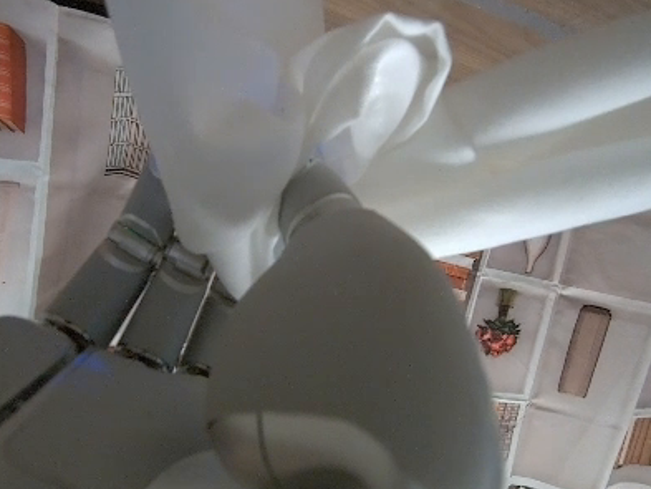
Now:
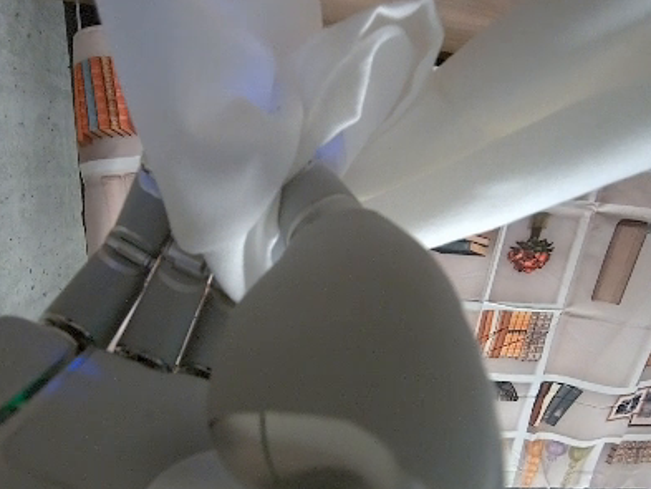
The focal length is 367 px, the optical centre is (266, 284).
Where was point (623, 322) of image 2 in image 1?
[590, 418]
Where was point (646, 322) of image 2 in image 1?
[613, 420]
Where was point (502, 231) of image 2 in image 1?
[472, 303]
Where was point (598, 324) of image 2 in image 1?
[565, 419]
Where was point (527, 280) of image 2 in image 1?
[494, 365]
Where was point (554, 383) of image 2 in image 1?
[521, 488]
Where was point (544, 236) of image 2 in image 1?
[511, 316]
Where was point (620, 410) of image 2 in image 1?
out of view
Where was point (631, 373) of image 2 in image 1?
[600, 479]
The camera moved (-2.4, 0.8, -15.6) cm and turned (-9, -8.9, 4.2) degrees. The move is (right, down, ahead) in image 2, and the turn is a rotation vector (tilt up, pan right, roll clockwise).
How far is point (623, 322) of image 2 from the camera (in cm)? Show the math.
Match in image 1: (590, 418)
Lens distortion: small, but non-square pixels can throw off triangulation
Depth by eye ≈ 77.3 cm
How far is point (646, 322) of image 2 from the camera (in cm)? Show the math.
Match in image 1: (613, 420)
Lens distortion: small, but non-square pixels can throw off triangulation
Depth by eye ≈ 76.2 cm
